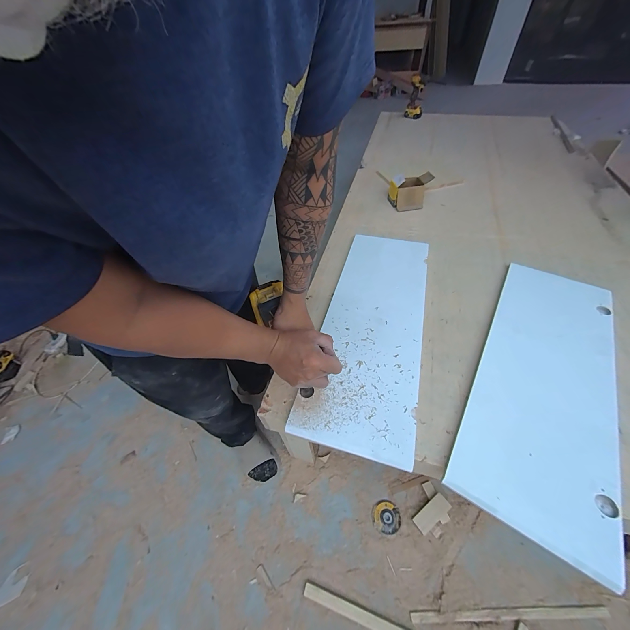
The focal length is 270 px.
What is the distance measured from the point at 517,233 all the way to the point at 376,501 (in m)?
1.16

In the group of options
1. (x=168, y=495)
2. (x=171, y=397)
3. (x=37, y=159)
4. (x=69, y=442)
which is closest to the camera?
(x=37, y=159)

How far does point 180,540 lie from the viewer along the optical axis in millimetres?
881

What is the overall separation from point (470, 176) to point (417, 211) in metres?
0.49

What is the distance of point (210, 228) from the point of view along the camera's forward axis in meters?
0.23

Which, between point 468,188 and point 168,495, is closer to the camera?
point 168,495

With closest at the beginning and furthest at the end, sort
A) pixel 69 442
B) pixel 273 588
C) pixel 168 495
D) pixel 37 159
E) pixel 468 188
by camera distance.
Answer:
1. pixel 37 159
2. pixel 273 588
3. pixel 168 495
4. pixel 69 442
5. pixel 468 188

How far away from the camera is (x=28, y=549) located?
87.8 centimetres

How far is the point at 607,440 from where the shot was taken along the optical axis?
561 millimetres

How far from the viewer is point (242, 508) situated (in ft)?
3.04

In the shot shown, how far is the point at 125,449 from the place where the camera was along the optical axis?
1.08 meters

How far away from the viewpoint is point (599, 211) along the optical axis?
1.13 meters

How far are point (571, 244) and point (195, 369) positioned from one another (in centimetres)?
135.9

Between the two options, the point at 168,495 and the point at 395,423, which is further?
the point at 168,495

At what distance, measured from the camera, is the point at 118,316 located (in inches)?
9.29

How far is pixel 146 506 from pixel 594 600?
1.41 meters

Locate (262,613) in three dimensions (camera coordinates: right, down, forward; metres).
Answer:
(-0.151, 0.856, 0.763)

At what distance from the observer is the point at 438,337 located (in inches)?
29.73

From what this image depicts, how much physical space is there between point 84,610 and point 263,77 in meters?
1.37

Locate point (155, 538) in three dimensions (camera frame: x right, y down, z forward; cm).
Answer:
(-53.2, 74.5, 88.9)

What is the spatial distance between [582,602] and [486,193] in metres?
1.47

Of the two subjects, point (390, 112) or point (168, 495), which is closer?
point (168, 495)

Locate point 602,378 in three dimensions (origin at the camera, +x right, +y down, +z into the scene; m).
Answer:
(0.688, 0.153, 0.638)
